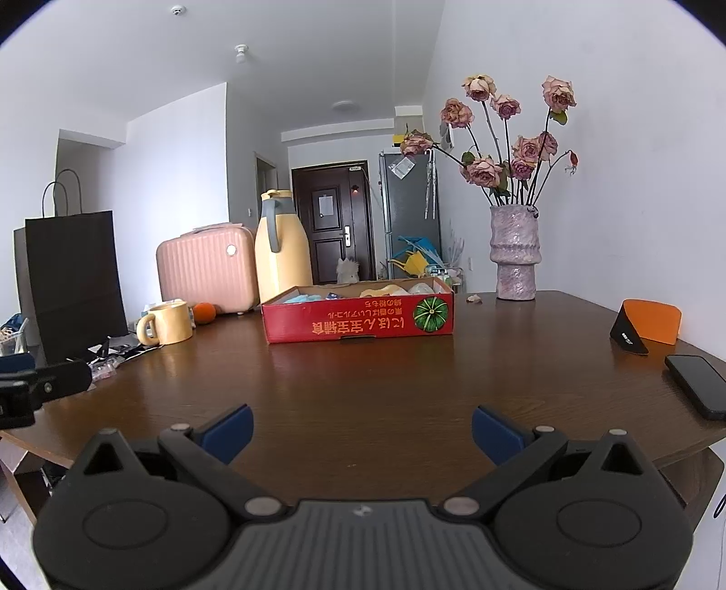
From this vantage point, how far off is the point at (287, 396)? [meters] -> 0.368 meters from the camera.
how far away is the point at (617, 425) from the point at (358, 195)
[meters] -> That's roughly 5.020 meters.
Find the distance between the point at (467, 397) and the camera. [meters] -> Close to 0.333 meters.
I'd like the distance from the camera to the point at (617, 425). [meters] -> Its depth is about 0.234 meters.
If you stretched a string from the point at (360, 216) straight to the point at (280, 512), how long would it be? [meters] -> Best guess: 5.124 meters.
